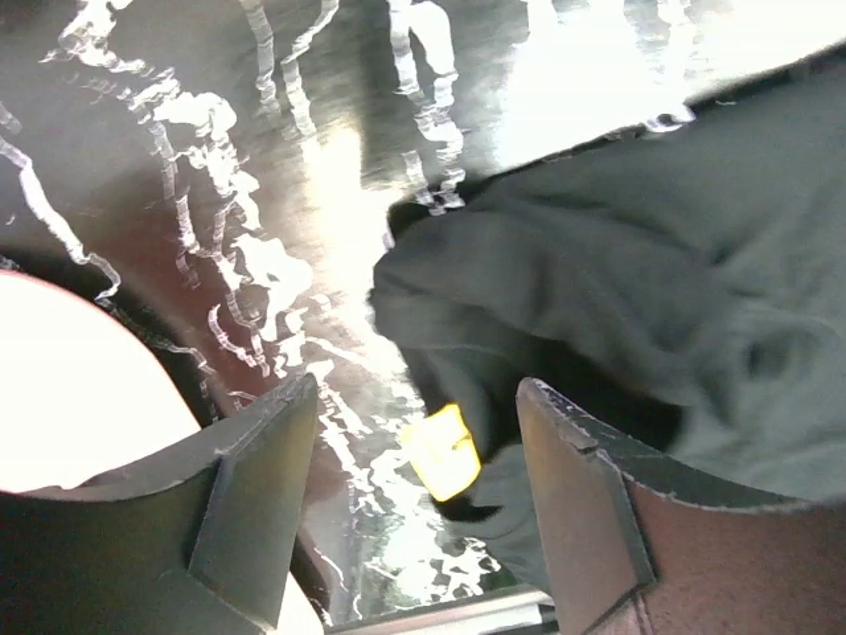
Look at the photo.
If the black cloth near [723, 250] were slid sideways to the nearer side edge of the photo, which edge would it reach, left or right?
right
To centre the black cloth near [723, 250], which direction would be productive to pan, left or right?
right
